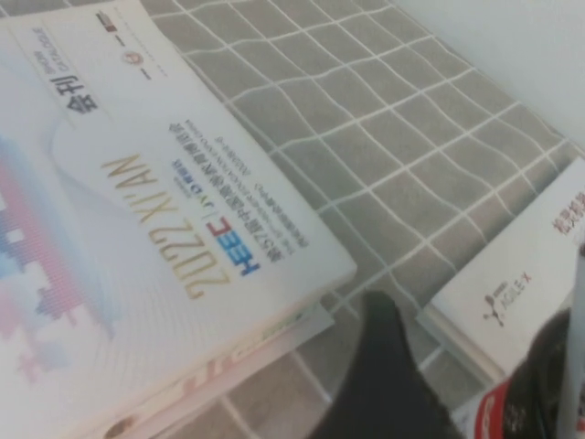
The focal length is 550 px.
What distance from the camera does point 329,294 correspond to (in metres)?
0.275

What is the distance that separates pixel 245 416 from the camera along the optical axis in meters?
0.227

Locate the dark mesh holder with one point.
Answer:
(541, 388)

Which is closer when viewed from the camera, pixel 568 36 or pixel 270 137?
pixel 270 137

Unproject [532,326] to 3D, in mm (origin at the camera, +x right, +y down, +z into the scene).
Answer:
(130, 53, 292)

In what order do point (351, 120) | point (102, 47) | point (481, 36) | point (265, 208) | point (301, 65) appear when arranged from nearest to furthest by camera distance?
point (265, 208)
point (102, 47)
point (351, 120)
point (301, 65)
point (481, 36)

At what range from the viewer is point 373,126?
14.77 inches

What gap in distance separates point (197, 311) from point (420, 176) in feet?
0.635

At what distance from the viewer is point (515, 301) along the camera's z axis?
0.985ft

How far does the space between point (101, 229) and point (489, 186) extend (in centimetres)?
25.1

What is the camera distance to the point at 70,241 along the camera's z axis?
0.226m

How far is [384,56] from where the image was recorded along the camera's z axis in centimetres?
44.1

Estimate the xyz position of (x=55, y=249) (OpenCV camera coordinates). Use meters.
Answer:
(-0.092, 0.009, 0.223)

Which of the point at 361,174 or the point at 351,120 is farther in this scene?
the point at 351,120

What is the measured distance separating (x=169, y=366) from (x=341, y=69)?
0.277m

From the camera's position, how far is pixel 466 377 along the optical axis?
0.882 ft

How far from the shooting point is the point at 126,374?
0.656 feet
